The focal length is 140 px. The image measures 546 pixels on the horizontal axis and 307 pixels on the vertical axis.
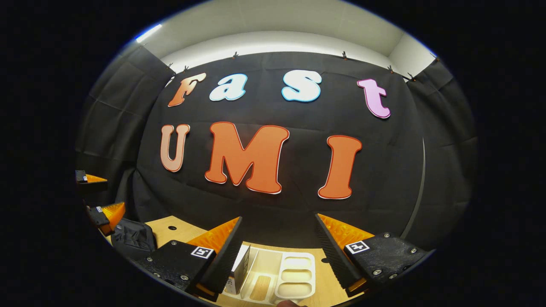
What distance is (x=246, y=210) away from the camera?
58.0 centimetres

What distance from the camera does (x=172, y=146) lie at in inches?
25.19

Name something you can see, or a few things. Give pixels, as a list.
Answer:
- schoolbag (134, 238)

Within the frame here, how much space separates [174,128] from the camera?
64.8cm

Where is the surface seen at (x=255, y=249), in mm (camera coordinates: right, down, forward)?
(-58, 340, 345)

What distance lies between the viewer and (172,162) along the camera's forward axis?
2.090ft

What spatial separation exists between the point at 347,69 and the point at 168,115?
117.4 cm

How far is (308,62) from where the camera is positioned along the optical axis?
586mm

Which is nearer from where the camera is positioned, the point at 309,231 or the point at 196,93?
the point at 309,231

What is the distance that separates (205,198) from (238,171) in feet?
0.882

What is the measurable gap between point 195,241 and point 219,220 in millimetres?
656

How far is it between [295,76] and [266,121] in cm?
32.5

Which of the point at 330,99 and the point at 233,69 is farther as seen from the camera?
the point at 233,69

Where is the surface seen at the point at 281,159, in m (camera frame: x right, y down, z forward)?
(0.032, 0.012, 0.539)

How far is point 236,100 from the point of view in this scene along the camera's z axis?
23.89 inches

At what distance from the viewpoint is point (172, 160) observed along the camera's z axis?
0.637 meters

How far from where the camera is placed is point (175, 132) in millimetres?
642
